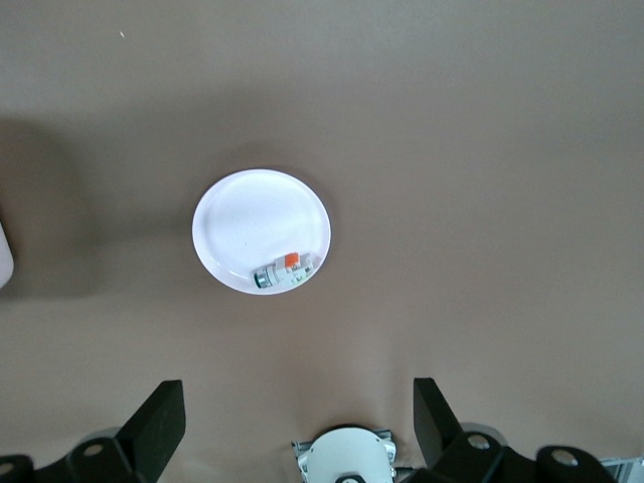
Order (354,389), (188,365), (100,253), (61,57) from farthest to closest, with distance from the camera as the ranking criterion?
(354,389), (188,365), (100,253), (61,57)

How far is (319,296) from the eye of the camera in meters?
0.59

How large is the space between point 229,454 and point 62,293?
1.376 feet

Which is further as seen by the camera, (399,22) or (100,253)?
(100,253)

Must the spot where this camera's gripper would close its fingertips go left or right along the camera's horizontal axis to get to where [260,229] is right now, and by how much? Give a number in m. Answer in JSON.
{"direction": "left", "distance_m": 0.077}

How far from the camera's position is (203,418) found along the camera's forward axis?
68.3 centimetres

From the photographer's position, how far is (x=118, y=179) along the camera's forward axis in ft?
1.62

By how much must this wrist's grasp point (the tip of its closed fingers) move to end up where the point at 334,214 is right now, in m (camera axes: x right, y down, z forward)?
(0.025, -0.099, 0.372)

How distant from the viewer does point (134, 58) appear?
0.44 meters

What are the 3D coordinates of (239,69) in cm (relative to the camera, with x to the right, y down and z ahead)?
(-9.8, -20.1, 45.0)

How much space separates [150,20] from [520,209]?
526 millimetres

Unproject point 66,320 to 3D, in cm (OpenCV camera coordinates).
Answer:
(-38.5, 11.6, 57.8)

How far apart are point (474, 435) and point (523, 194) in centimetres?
51.1

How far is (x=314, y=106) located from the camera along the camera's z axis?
47.3 centimetres

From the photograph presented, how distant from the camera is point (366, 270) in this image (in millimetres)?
577

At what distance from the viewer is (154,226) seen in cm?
52.6

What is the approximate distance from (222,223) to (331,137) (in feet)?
0.60

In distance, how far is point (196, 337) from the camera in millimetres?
608

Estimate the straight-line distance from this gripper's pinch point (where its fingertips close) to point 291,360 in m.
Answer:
0.50

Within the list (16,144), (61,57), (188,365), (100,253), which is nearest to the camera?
(61,57)

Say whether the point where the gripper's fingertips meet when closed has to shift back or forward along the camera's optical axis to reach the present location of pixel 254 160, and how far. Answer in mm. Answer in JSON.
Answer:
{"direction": "forward", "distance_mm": 333}

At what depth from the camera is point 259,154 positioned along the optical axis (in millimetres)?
494

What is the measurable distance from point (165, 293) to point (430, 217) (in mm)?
398

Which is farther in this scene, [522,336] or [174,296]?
[522,336]

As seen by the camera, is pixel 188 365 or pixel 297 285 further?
pixel 188 365

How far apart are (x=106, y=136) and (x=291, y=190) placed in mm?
235

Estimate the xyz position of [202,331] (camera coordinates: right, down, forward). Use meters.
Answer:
(-0.188, 0.137, 0.603)
